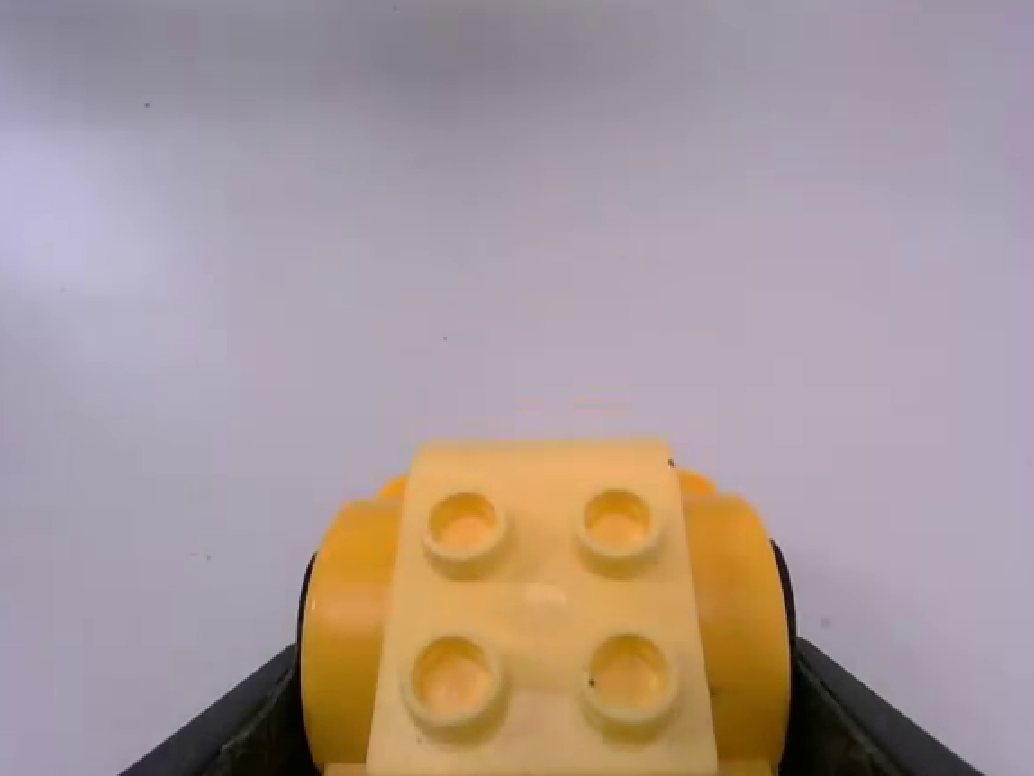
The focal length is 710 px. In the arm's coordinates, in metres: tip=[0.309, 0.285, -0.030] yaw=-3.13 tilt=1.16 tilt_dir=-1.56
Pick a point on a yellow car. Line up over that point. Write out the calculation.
Yellow car: pixel (546, 605)
Where the gripper would land: (551, 683)
Error right in the picture ≈ 0.000 m
Error up in the picture ≈ -0.003 m
Picture right, in the arm's axes = (cos(yaw), sin(yaw)) = (cos(-3.13), sin(-3.13)) = (-1.000, -0.012)
Picture up, in the arm's axes = (-sin(yaw), cos(yaw)) = (0.012, -1.000)
Move = error right * picture right + error up * picture up = 0.000 * (-1.000, -0.012) + (-0.003) * (0.012, -1.000) = (0.000, 0.003) m
Target = tip + move = (0.309, 0.285) + (0.000, 0.003) = (0.309, 0.288) m
Distance to move = sqrt(0.000^2 + 0.003^2) = 0.003 m
Lined up already (within 0.02 m)? 0.003 < 0.02, so yes
